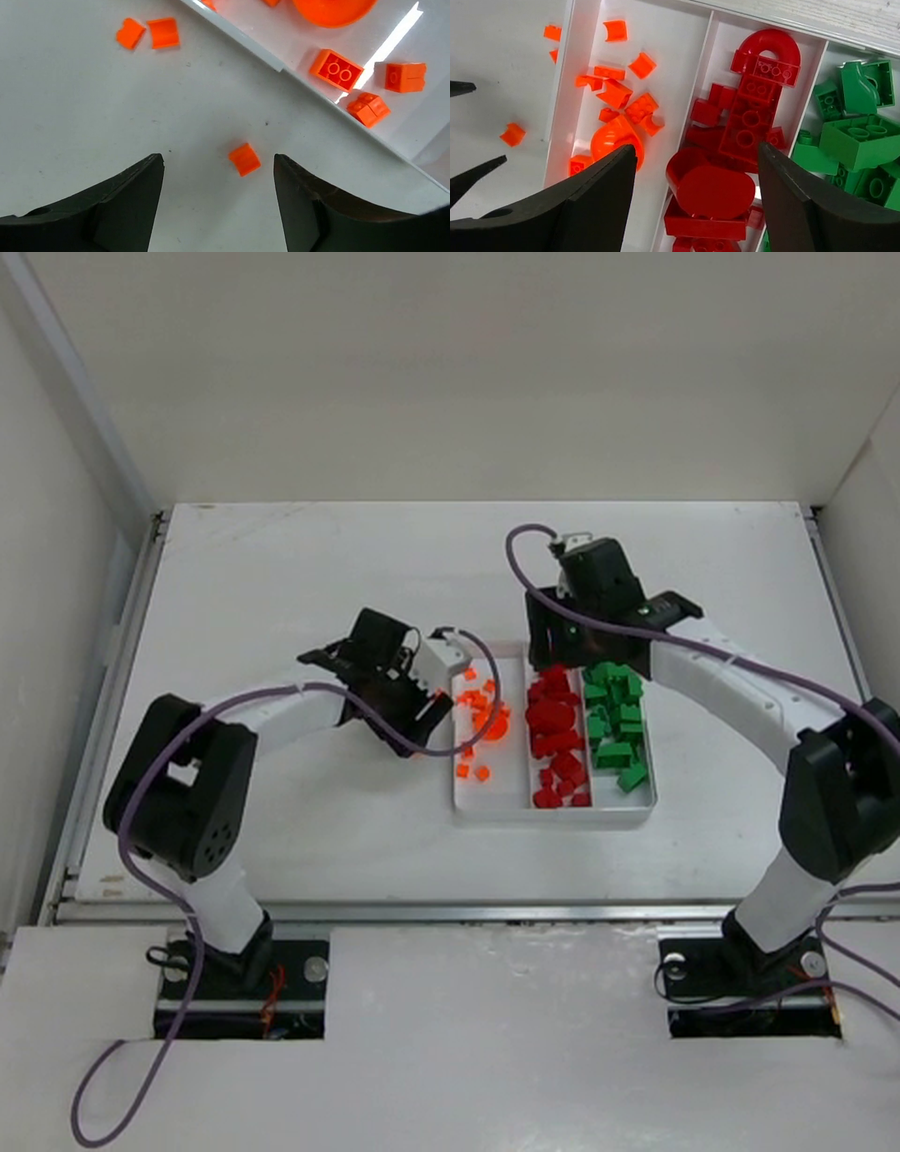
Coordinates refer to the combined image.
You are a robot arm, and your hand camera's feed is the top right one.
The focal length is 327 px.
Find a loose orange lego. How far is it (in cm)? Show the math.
Location: (512, 133)
Opposite edges: (507, 145), (518, 125)
Size in the image = √((518 − 507)² + (145 − 125)²) = 23 px
Physical size ≈ 2.2 cm
Distance from the camera = focal length × physical size / size in the image = 327 × 2.2 / 23 = 31.3 cm
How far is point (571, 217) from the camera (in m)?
0.08
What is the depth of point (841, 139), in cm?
20.2
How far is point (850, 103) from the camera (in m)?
0.21
